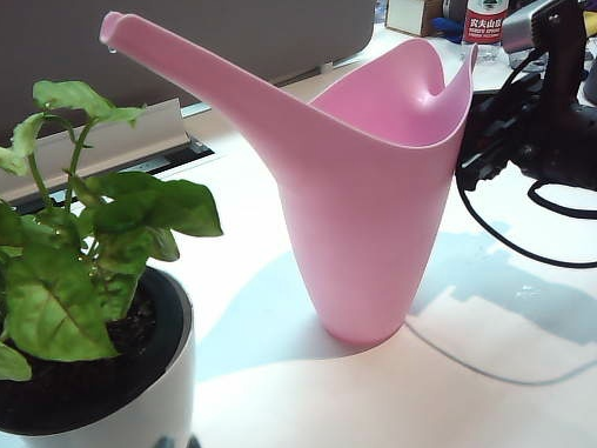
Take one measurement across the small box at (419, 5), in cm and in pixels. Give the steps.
Actual size: about 11.4 cm
Edges: (388, 3), (442, 8)
Size in the image = sqrt((442 - 388)^2 + (8 - 3)^2) = 54 px
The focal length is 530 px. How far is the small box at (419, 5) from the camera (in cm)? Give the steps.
Distance from the camera = focal length * actual size / size in the image = 530 * 11.4 / 54 = 111.9 cm
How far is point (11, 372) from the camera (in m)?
0.196
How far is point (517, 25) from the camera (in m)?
0.359
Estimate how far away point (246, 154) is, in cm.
75.6
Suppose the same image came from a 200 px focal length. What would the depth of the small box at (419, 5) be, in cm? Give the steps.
Distance from the camera = focal length * actual size / size in the image = 200 * 11.4 / 54 = 42.2 cm
